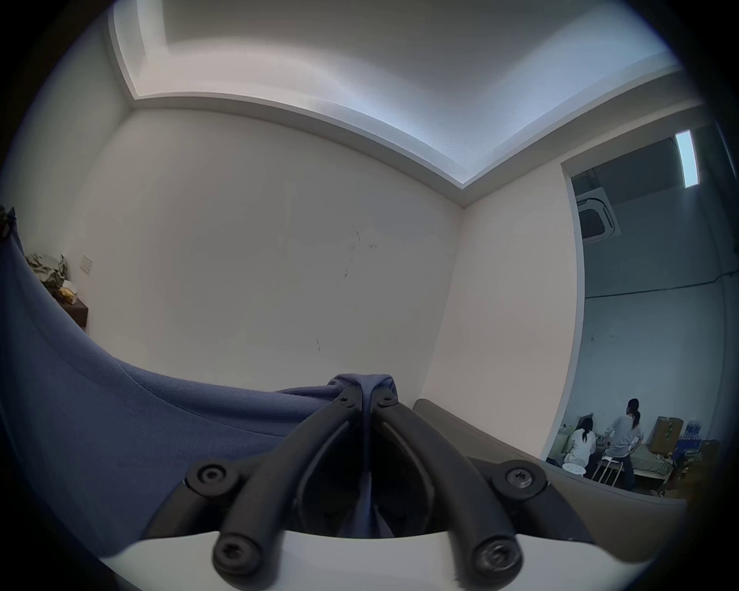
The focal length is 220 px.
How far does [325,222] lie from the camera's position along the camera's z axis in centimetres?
114.5

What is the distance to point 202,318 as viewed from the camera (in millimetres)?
898

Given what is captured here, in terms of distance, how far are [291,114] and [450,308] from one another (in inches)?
62.69

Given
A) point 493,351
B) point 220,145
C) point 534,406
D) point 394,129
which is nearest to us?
point 534,406

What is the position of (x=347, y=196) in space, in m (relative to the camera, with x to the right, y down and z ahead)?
(-0.131, -0.585, 1.196)

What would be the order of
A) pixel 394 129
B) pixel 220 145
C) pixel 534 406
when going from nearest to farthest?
pixel 534 406 < pixel 220 145 < pixel 394 129

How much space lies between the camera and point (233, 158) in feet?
3.239

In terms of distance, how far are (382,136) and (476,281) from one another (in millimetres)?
1114

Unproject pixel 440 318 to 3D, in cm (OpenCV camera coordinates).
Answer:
(44.4, 13.9, 132.8)

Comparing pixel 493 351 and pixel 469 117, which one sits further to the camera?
pixel 469 117

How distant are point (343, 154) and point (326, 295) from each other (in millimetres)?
913

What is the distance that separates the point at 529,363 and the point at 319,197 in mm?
1312

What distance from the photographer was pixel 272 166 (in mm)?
1063

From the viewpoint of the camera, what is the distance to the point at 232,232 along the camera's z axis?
38.48 inches

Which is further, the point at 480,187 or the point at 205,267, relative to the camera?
the point at 480,187

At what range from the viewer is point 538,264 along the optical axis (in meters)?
0.783

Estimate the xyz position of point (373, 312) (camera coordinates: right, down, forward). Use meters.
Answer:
(0.023, 0.091, 1.192)

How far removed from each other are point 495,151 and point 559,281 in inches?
38.50

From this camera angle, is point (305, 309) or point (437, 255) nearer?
point (305, 309)

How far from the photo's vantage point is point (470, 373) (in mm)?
961

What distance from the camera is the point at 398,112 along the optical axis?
1.143 m

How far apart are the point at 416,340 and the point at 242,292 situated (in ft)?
3.267

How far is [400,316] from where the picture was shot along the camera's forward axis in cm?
124.1
